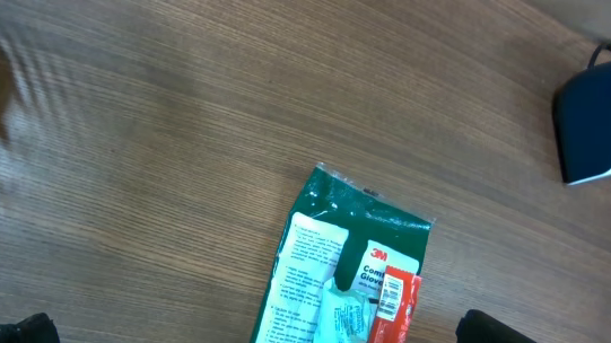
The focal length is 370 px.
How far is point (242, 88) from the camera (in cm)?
30.9
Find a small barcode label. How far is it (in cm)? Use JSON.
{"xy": [392, 291], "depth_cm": 27.9}
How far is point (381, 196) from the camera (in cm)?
33.8
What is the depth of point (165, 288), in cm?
28.1
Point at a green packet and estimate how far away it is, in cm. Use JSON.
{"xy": [351, 235], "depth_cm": 31.3}
